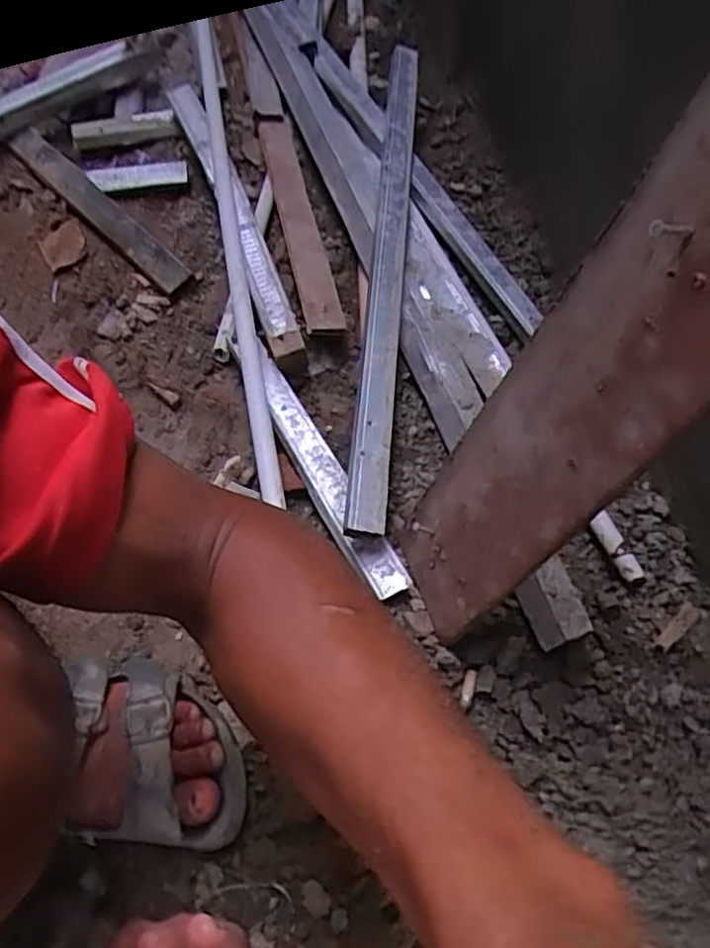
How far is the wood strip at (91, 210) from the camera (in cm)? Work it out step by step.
Edges: (16, 135), (182, 286)
Actual span ~ 24.1 cm
Span in the image = sqrt((182 - 16)**2 + (286 - 135)**2) = 224 px
Focal length ~ 690 px
Depth = focal length * actual span / span in the image = 690 * 24.1 / 224 = 74.2 cm
